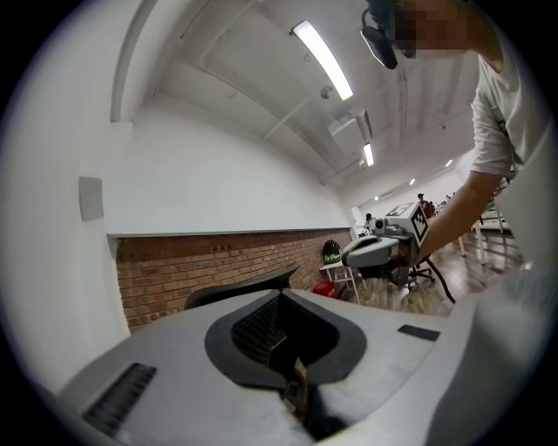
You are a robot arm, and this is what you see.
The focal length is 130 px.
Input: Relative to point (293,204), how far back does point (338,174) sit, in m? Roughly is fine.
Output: 1.5
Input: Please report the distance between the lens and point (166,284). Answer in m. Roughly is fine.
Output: 0.7
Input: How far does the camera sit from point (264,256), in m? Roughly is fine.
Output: 1.4
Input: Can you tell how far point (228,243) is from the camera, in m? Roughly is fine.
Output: 1.2
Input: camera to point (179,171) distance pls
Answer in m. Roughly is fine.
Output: 0.9
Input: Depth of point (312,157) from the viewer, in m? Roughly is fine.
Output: 3.1
